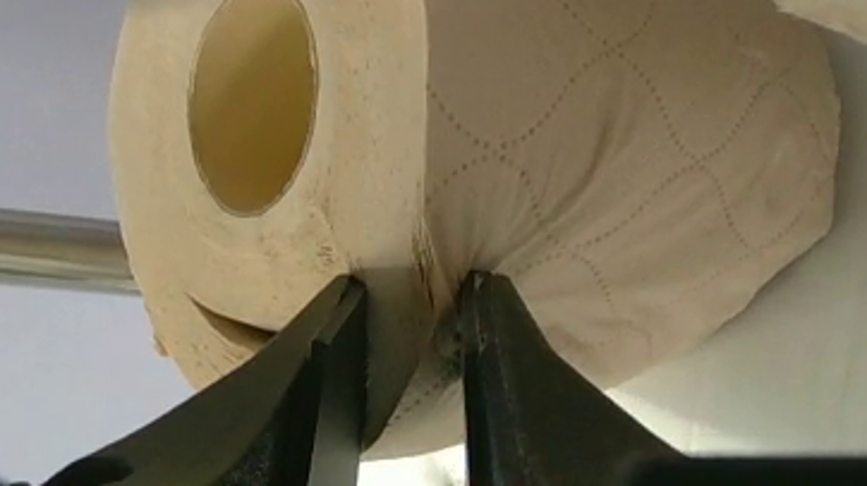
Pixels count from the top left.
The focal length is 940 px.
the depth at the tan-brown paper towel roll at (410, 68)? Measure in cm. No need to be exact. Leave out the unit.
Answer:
13
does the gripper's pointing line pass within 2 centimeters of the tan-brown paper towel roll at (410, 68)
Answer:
no
